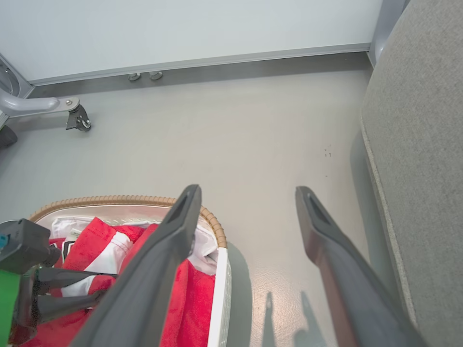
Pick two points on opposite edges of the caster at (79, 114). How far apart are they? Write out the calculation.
Physical size ≈ 6.3 cm
Edges: (78, 129), (81, 105)
Size in the image = √((81 − 78)² + (129 − 105)²) = 24 px
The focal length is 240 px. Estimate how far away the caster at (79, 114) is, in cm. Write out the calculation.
Distance = focal length × physical size ÷ size in the image = 240 × 6.3 ÷ 24 = 63.0 cm
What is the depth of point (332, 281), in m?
0.070
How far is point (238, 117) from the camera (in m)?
0.564
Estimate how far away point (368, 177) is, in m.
0.431
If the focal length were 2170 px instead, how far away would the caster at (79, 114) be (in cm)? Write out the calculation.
Distance = focal length × physical size ÷ size in the image = 2170 × 6.3 ÷ 24 = 569.6 cm
